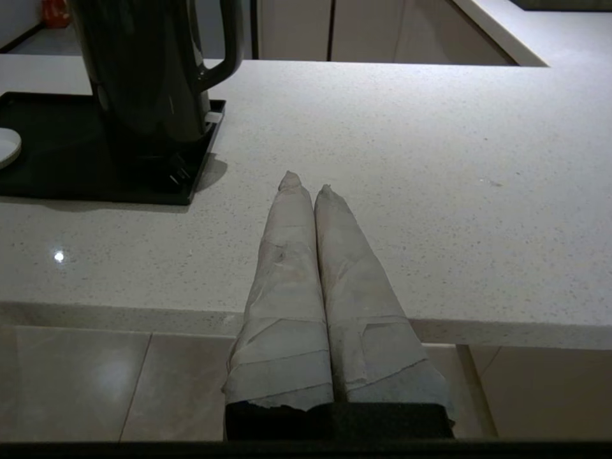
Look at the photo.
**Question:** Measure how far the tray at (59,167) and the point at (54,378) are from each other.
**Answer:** 92.1cm

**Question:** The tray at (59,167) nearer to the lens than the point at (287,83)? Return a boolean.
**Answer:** true

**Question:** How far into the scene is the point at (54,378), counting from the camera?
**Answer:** 110.0cm

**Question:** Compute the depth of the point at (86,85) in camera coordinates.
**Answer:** 61.1cm

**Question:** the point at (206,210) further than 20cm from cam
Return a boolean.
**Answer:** true

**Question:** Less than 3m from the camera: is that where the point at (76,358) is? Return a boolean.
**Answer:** true

